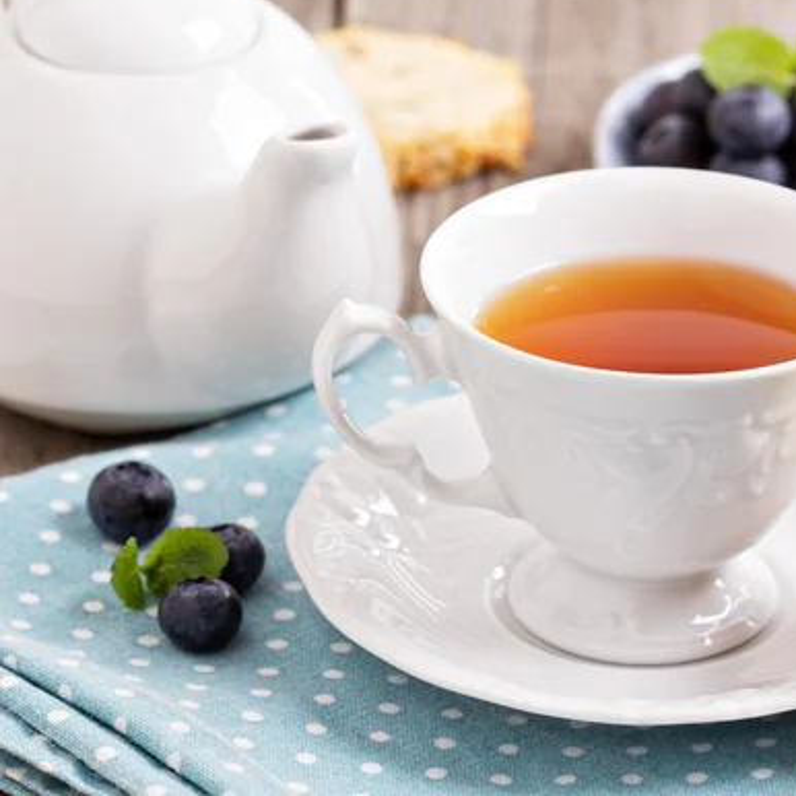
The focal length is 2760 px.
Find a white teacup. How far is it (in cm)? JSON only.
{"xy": [632, 434], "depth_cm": 56.7}
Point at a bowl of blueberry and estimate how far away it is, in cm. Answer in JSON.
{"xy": [778, 118], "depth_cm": 82.0}
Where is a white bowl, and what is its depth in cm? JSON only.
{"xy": [646, 79], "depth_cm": 87.5}
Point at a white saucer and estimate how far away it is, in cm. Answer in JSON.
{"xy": [477, 634], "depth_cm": 60.2}
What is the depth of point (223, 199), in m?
0.677
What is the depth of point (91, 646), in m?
0.613
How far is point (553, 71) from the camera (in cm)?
92.8
